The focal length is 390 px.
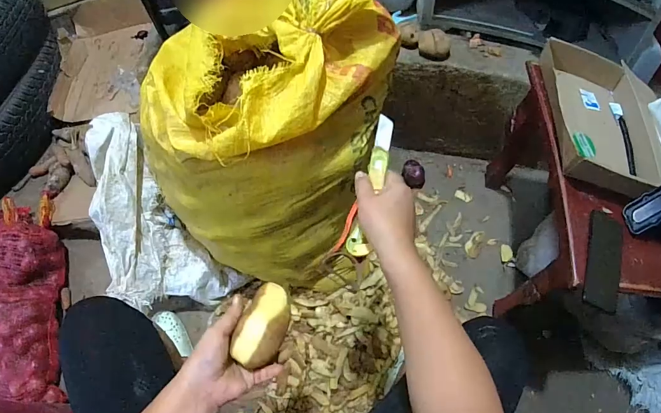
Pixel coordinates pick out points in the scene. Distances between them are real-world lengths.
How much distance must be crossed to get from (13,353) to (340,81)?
0.963m

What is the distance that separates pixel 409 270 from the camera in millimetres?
393

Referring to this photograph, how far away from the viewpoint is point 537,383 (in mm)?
800

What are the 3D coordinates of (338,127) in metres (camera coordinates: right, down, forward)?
(0.014, -0.119, 0.585)

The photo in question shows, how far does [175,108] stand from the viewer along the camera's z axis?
0.548 metres

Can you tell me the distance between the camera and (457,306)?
35.41 inches

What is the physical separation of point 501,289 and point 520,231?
17.4 centimetres

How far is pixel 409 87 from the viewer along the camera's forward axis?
852mm

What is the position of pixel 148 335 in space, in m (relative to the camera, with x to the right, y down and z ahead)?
(-0.245, 0.173, 0.469)

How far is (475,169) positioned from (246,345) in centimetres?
87.8

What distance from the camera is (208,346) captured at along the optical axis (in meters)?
0.358

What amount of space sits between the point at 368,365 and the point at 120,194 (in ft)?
2.099

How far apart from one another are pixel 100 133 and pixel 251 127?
47.4 cm

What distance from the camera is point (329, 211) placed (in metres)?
0.675

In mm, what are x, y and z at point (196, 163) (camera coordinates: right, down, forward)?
(-197, -67, 558)

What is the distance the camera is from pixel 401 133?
0.978m

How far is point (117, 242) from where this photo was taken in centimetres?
71.0

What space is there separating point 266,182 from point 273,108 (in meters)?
0.137
